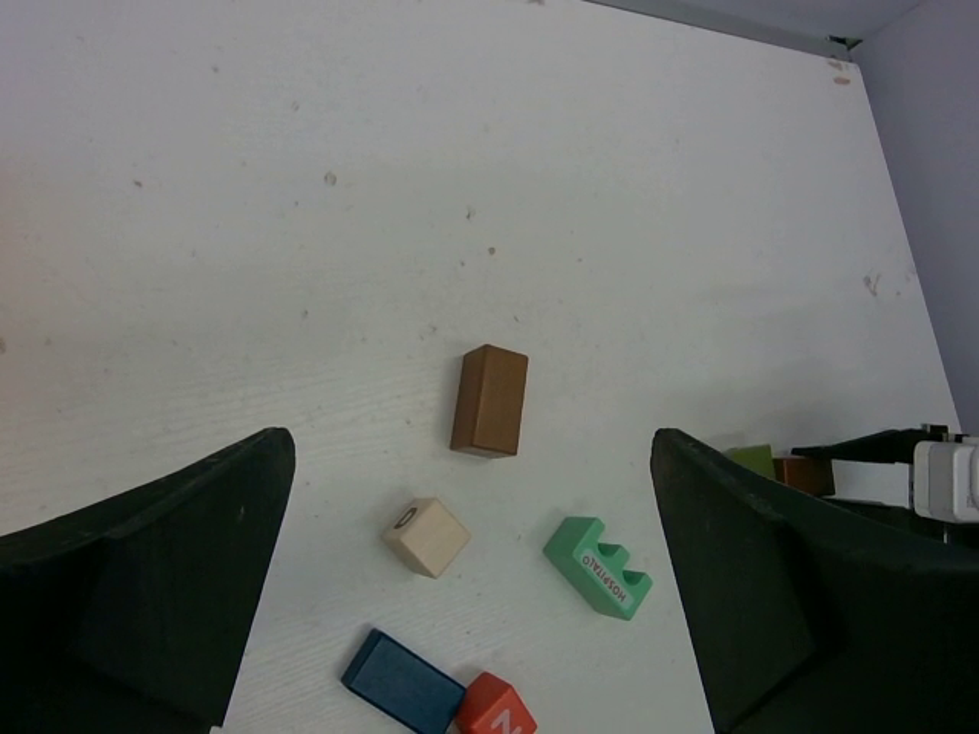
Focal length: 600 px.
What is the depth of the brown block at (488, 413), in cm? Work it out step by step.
Real size: about 6.2 cm
Edge pixels: (483, 453), (497, 347)
Size in pixels = sqrt((497 - 483)^2 + (453 - 347)^2) = 107 px
Depth = focal length * real size / size in pixels = 600 * 6.2 / 107 = 34.8 cm
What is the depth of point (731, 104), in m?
0.548
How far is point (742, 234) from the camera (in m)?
0.520
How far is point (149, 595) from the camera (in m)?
0.086
